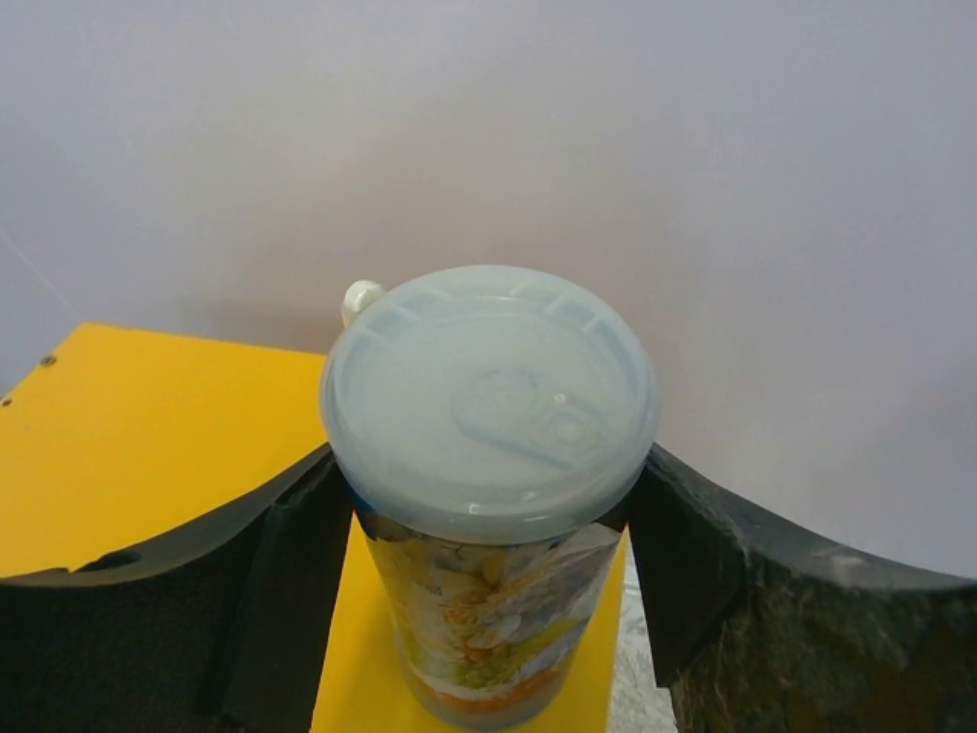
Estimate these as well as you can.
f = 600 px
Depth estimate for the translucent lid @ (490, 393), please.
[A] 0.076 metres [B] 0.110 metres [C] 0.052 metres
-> [B] 0.110 metres
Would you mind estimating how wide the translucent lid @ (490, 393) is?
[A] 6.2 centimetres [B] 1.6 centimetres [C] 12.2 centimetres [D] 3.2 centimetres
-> [A] 6.2 centimetres
